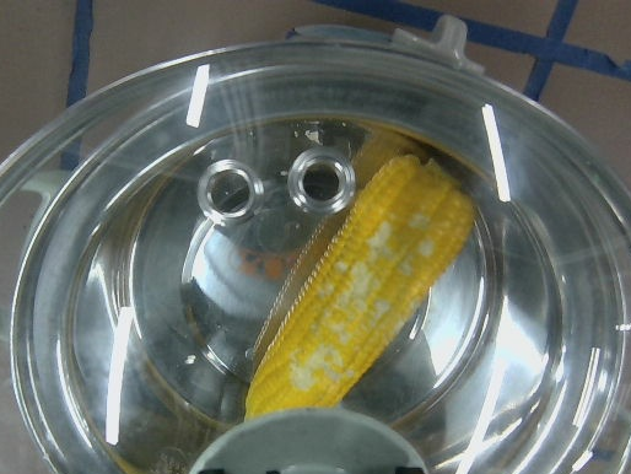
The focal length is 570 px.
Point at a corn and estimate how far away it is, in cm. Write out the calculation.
Position in the image: (408, 224)
Opposite edges: (312, 272), (398, 329)
Size in pixels = sqrt((398 - 312)^2 + (329 - 272)^2) = 103 px
True size: about 4.7 cm
Distance from the camera = focal length * true size / size in pixels = 570 * 4.7 / 103 = 26.0 cm
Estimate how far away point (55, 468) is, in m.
0.234
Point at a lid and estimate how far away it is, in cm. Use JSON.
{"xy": [37, 408], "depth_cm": 22.9}
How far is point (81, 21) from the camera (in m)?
0.299
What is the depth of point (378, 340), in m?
0.262
